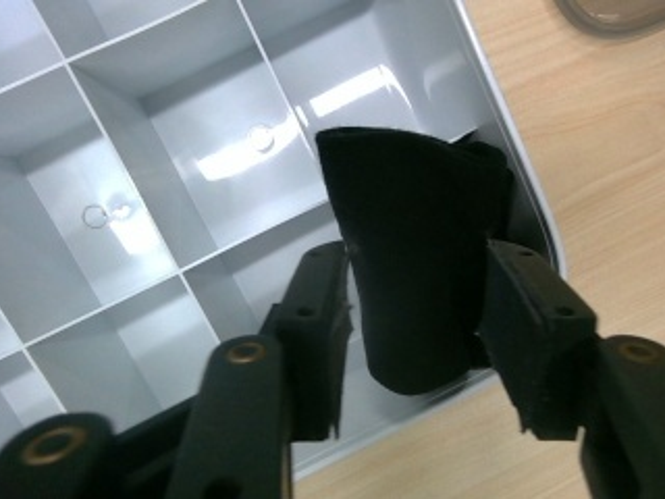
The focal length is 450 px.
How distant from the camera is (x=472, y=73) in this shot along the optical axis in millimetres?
143

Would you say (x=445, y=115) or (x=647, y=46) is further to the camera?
(x=647, y=46)

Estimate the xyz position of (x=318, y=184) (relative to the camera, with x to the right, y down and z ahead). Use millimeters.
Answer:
(-6, -31, 216)

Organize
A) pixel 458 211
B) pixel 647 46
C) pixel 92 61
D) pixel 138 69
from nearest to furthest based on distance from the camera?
pixel 458 211
pixel 92 61
pixel 138 69
pixel 647 46

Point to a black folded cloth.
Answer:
(412, 271)

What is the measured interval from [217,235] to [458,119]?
0.122 meters

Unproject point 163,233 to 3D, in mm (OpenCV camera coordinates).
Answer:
(-60, -6, 167)

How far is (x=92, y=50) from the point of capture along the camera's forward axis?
6.16 inches

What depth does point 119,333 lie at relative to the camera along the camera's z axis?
8.76 inches

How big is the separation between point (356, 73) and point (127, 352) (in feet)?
0.562

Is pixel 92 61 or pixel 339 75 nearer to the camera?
pixel 92 61

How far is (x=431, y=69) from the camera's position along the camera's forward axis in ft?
0.592

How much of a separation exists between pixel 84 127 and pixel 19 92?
0.048m

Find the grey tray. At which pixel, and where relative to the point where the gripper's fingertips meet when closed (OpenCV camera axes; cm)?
(59, 188), offset (-14.5, -3.4, 10.5)

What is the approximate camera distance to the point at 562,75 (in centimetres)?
21.0

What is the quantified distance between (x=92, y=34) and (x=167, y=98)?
37mm

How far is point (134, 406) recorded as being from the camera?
0.211 m

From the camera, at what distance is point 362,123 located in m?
0.213

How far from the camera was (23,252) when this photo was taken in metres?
0.194
